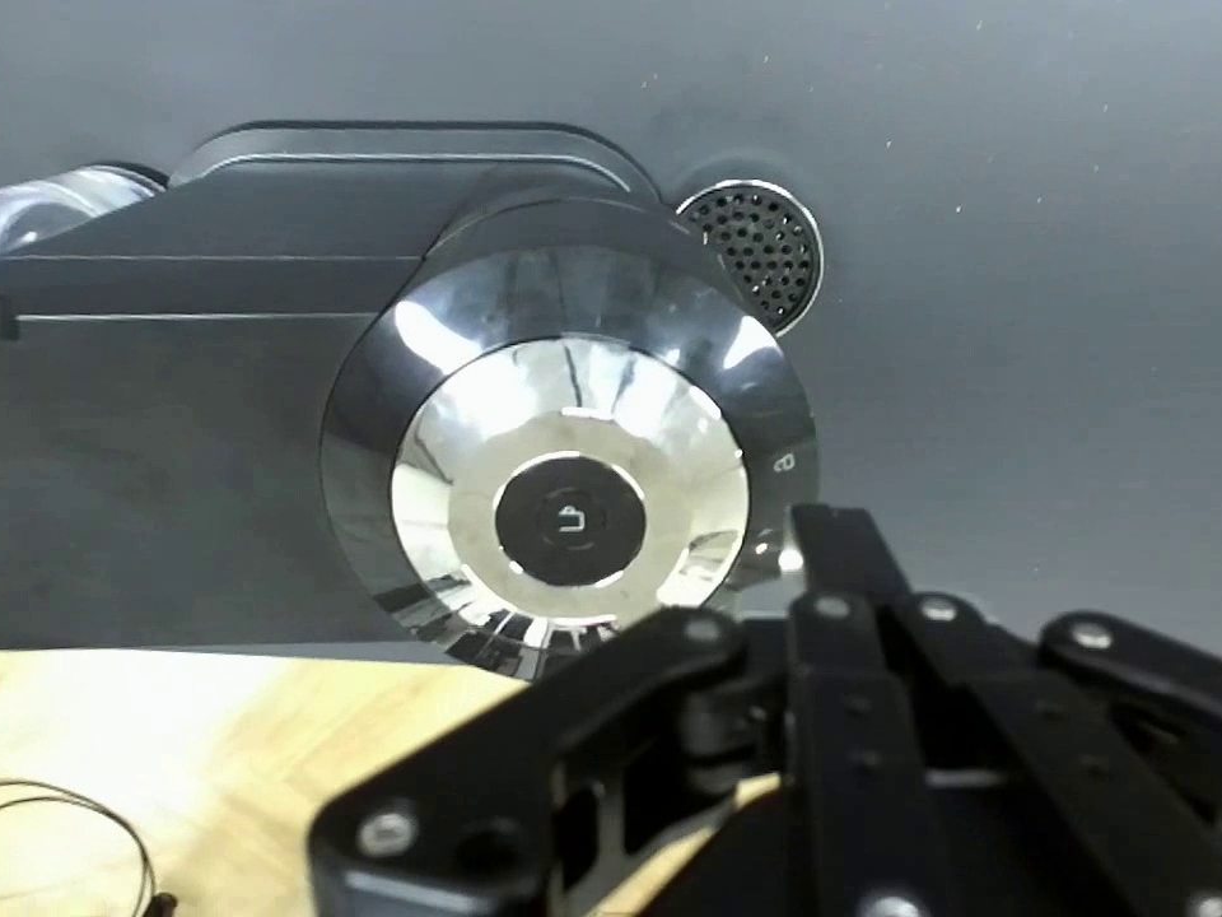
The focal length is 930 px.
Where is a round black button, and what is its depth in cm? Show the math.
Pixel: (567, 507)
Edges: (507, 552), (632, 489)
Size in pixels = sqrt((632 - 507)^2 + (552 - 489)^2) = 140 px
Real size ≈ 3.9 cm
Distance from the camera = focal length * real size / size in pixels = 930 * 3.9 / 140 = 25.9 cm
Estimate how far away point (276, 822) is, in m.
1.698
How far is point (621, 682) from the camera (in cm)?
10.9
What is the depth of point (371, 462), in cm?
25.1
